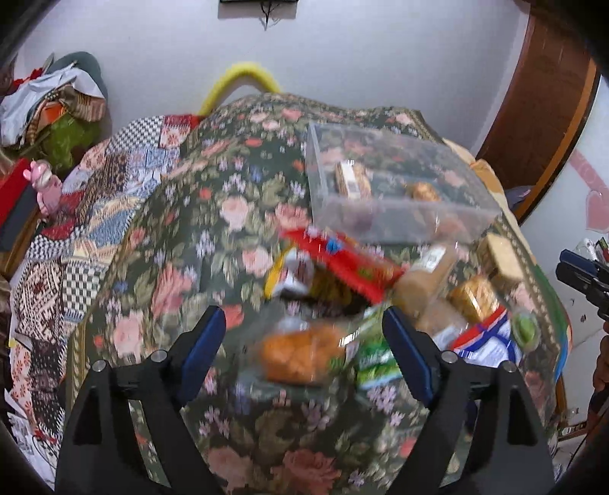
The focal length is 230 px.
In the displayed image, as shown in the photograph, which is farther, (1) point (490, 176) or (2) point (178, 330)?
(1) point (490, 176)

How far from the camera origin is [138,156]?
58.2 cm

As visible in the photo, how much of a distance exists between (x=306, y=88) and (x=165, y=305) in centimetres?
142.3

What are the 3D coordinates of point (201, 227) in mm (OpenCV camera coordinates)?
(-117, -21, 246)

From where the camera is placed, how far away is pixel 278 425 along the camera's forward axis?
0.482ft

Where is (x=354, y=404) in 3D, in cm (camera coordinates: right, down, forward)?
(4.1, 13.2, 16.0)

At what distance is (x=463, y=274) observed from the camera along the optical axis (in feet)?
0.788

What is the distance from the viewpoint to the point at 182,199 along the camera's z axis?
0.902ft

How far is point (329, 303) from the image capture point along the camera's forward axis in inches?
8.69

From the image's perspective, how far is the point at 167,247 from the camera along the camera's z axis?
238mm

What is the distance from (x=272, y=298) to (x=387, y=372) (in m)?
0.127

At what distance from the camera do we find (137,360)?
0.170m

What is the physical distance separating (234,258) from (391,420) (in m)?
0.224

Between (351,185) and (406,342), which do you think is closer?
(406,342)

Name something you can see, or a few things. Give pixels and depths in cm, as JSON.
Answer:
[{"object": "green pack", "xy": [375, 361], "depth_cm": 16.4}, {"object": "orange bag", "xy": [300, 356], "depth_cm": 14.4}, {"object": "red bag", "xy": [342, 259], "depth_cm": 16.2}]

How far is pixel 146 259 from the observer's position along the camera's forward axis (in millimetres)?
252

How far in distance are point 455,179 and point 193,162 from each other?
0.438 meters

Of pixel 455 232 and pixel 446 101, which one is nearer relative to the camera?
pixel 455 232
